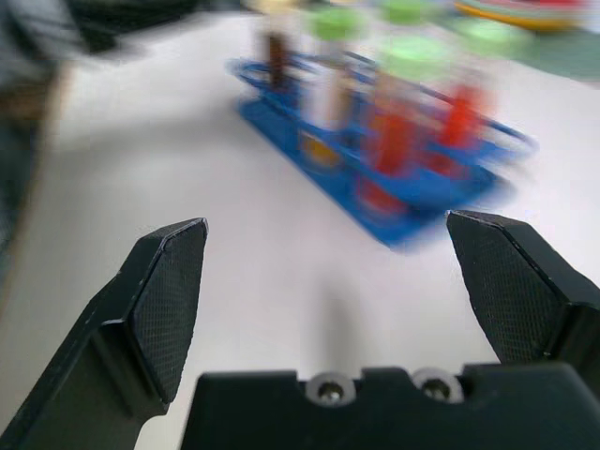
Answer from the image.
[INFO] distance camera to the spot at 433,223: 9.9 inches.
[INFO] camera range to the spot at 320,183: 11.1 inches.
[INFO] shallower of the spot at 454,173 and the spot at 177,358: The spot at 177,358.
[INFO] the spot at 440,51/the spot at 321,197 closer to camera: The spot at 440,51.
